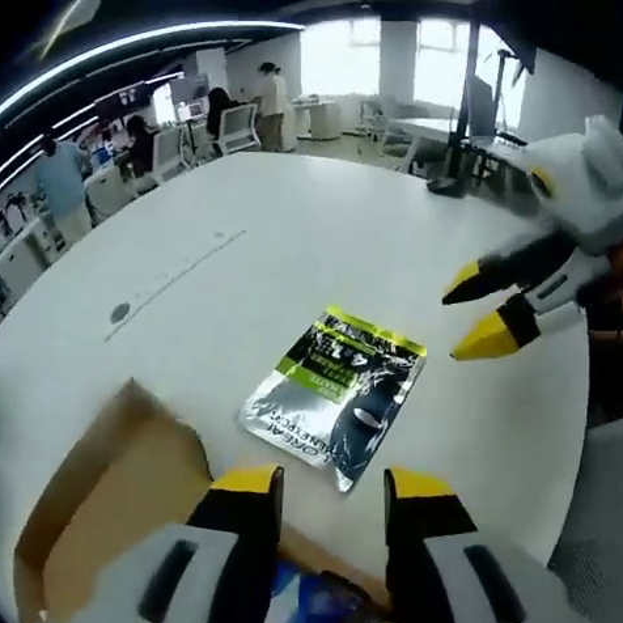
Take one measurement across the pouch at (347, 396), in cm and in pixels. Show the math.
True span ~ 12.1 cm
Edge pixels: (284, 356), (392, 426)
Apparent span = sqrt((392 - 284)**2 + (426 - 356)**2) = 129 px
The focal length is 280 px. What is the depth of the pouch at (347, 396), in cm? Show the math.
Depth = focal length * true span / apparent span = 280 * 12.1 / 129 = 26.3 cm
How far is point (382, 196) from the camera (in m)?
0.505
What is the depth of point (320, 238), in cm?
40.0
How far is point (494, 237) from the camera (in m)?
0.425
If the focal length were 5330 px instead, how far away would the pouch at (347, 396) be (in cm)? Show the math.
Depth = focal length * true span / apparent span = 5330 * 12.1 / 129 = 499.9 cm
